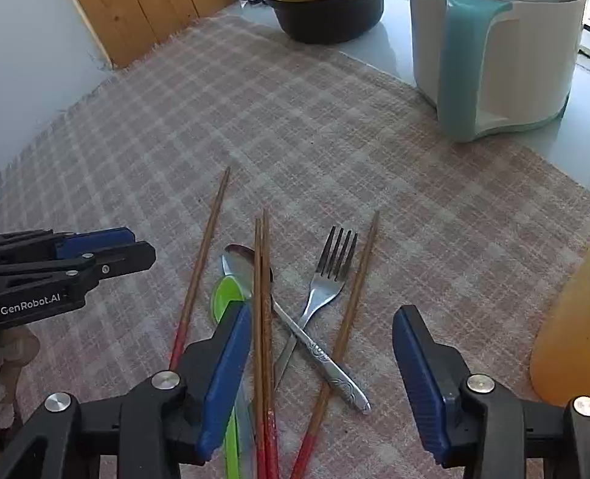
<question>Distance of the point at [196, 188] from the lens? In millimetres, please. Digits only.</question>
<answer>360</answer>
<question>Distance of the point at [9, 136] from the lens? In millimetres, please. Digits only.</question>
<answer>516</answer>
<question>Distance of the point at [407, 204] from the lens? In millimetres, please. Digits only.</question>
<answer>289</answer>
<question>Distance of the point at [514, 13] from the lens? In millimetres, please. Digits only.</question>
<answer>191</answer>
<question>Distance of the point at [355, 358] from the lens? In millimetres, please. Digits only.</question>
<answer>240</answer>
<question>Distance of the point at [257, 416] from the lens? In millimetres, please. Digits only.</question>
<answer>227</answer>
